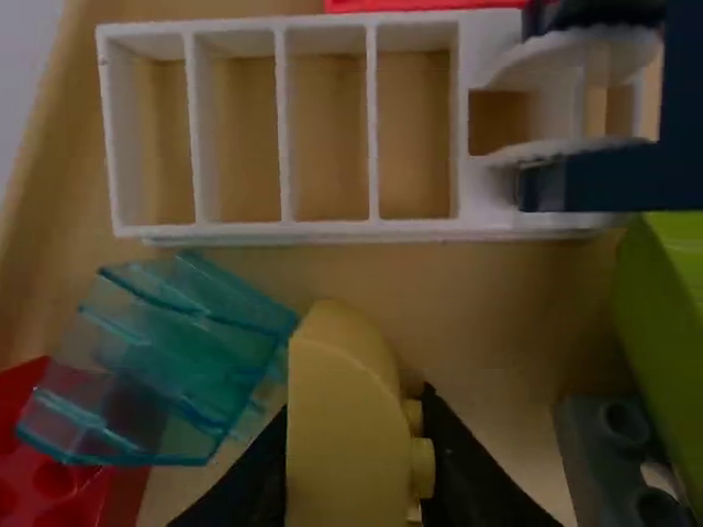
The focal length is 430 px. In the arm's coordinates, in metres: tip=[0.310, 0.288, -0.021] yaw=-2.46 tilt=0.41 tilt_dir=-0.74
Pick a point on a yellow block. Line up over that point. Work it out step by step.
Yellow block: pixel (346, 434)
Spot straight below the gripper: (363, 423)
Error right in the picture ~ -0.001 m
Error up in the picture ~ 0.010 m (as if seen from straight overhead; perspective puts the point's pixel below the landing spot)
Picture right, in the arm's axes = (cos(yaw), sin(yaw)) = (cos(-2.46), sin(-2.46)) = (-0.777, -0.630)
Picture up, in the arm's axes = (-sin(yaw), cos(yaw)) = (0.630, -0.777)
Move = error right * picture right + error up * picture up = -0.001 * (-0.777, -0.630) + 0.010 * (0.630, -0.777) = (0.007, -0.007) m
New position = tip + move = (0.310, 0.288) + (0.007, -0.007) = (0.317, 0.281) m
Length of the move = sqrt(0.007**2 + (-0.007)**2) = 0.010 m
Already lined up (within 0.02 m)? 0.010 < 0.02, so yes
